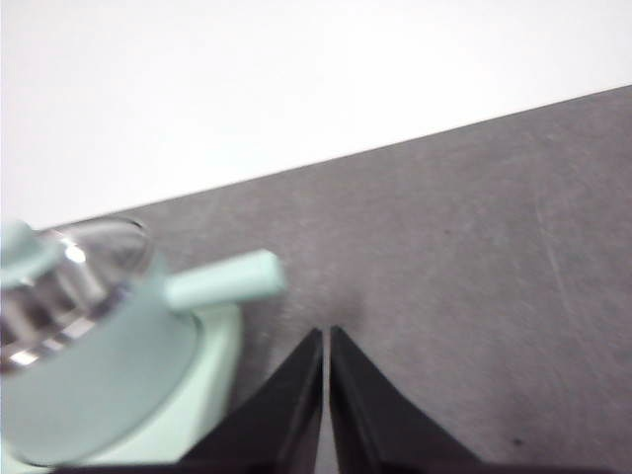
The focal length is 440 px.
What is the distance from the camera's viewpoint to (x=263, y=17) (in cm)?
66.4

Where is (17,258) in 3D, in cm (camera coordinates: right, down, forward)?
(-19.8, 1.5, 28.8)

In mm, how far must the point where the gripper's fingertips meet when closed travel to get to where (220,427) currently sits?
51

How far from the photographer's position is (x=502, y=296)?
388mm

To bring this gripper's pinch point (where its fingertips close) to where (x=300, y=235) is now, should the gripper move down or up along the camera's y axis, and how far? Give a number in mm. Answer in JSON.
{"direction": "up", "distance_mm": 30}

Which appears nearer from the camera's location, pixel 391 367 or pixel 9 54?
pixel 391 367

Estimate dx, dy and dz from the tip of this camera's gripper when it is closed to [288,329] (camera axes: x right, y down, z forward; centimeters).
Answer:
(-3.5, 6.0, 30.3)

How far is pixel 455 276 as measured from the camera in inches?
16.76

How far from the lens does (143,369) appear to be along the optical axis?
295mm

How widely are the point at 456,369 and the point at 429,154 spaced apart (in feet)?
1.358

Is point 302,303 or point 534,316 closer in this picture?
point 534,316

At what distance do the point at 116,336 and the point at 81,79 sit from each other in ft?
1.984

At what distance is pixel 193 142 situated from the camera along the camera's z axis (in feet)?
2.515

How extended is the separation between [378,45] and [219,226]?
0.363 meters

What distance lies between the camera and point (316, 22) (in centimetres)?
66.4

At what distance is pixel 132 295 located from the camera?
0.932 feet

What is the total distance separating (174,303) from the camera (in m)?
0.313

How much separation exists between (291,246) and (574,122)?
441 millimetres

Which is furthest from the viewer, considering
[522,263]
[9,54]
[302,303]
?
[9,54]

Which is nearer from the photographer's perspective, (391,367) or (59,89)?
(391,367)

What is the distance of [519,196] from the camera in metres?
0.514

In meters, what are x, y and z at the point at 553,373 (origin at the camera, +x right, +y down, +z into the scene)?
(0.160, 0.097, 0.312)

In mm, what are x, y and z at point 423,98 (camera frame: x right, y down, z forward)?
(158, -219, 712)

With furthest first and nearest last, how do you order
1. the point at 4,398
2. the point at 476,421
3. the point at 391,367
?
the point at 391,367 > the point at 476,421 > the point at 4,398

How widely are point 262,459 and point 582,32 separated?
781 millimetres

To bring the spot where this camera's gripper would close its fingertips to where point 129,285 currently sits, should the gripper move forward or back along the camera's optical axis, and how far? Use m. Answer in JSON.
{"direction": "forward", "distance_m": 0.161}

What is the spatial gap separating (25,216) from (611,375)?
0.956m
